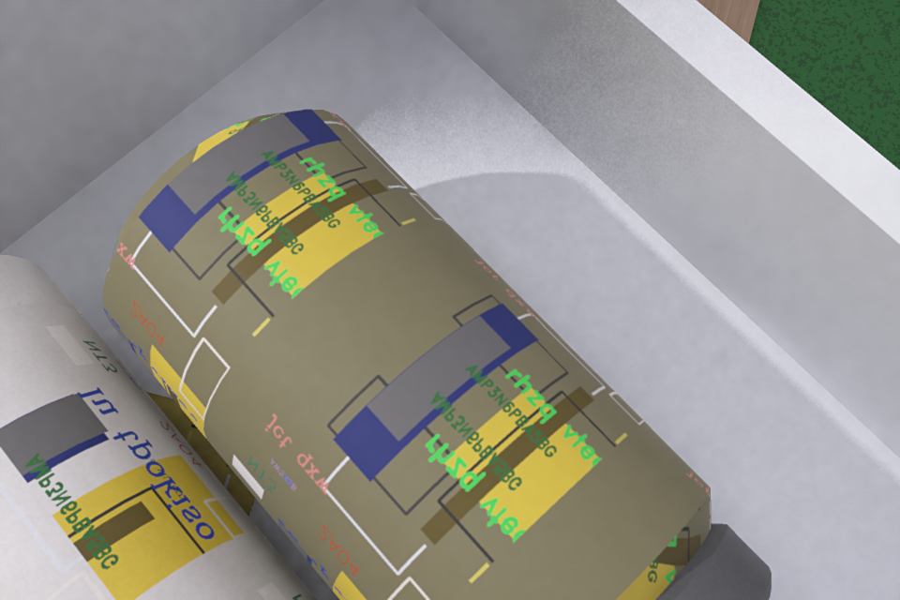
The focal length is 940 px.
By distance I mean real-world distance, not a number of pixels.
From point <127, 410> to point <333, 416> it is 50 mm.
Point <127, 410> appears at a camera distance of 190 mm.
The z-distance from the camera to point <337, 15> is 271 mm.
Ranking point <333, 416> and point <742, 503> by depth, the farther comes out as point <742, 503>.
Looking at point <634, 389> and point <362, 539>, what sits nearer the lens is point <362, 539>.
The distance from the camera to point <381, 248> is 178 mm.
